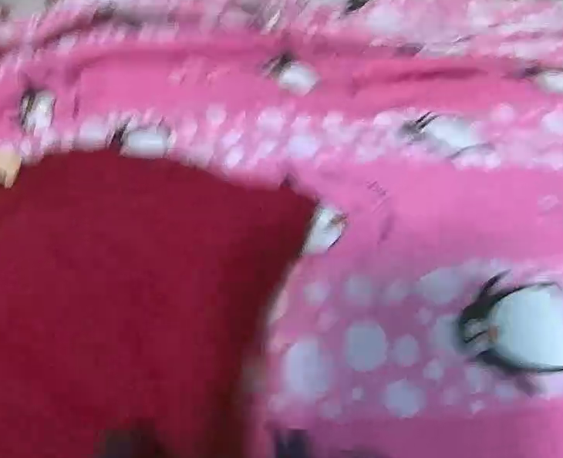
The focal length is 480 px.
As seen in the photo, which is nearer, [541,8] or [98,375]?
[98,375]

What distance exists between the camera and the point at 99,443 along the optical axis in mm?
140

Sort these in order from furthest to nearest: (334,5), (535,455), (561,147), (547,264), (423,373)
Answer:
(334,5)
(561,147)
(547,264)
(423,373)
(535,455)

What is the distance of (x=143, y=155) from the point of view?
0.26 meters

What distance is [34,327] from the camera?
179mm

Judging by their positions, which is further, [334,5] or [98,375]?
[334,5]

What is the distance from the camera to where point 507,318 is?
0.17 m

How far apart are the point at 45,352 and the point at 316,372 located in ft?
0.35

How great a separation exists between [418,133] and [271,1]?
12.1 cm

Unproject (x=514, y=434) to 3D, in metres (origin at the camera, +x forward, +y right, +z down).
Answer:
(0.137, 0.082, 0.064)

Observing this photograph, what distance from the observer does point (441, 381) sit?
0.16m

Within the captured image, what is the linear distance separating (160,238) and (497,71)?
248 millimetres

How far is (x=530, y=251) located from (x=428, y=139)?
9.7 centimetres

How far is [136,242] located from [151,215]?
18 millimetres

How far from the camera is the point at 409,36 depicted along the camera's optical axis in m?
0.28

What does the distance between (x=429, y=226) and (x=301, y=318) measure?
78mm

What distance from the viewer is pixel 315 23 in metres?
0.29

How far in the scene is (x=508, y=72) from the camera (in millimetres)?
289

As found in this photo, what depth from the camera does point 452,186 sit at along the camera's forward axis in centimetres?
23.3

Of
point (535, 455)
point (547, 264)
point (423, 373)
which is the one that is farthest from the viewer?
point (547, 264)

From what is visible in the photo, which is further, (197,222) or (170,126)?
(170,126)

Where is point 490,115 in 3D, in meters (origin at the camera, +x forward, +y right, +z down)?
(0.281, 0.136, -0.077)

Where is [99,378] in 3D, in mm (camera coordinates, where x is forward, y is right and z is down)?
(159, -67, 54)
